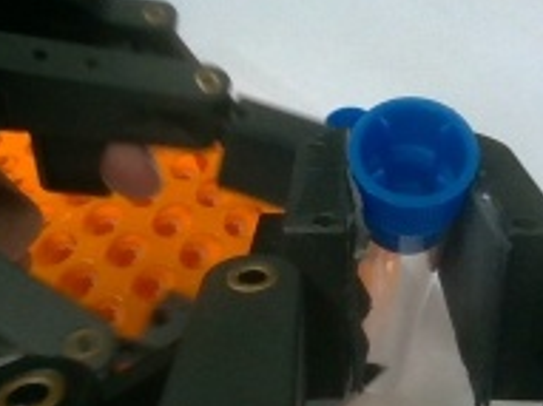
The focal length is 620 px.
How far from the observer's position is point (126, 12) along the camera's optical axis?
14.2 cm

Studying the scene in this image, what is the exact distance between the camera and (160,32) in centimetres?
13.9

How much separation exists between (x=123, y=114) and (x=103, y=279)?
141 mm

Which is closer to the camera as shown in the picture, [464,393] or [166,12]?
[166,12]

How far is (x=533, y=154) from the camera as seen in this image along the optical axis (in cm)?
32.3

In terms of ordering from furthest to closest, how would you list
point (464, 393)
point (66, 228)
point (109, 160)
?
1. point (66, 228)
2. point (464, 393)
3. point (109, 160)

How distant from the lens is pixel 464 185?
0.083 metres

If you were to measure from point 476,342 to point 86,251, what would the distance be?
211 mm

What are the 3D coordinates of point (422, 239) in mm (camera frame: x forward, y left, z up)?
(89, -22, -5)

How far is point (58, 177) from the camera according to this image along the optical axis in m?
0.177

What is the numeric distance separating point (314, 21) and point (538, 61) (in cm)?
15.9

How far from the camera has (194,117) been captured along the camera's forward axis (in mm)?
127

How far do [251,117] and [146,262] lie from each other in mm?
145

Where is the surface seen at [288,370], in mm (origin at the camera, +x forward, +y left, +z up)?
(55, -2, -15)

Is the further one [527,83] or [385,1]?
[385,1]

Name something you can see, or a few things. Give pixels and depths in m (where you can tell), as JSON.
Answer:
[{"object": "orange rack", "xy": [106, 237], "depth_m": 0.271}, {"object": "blue cap", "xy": [416, 163]}]

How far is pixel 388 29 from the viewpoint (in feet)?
1.367

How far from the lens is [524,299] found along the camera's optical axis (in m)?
0.073
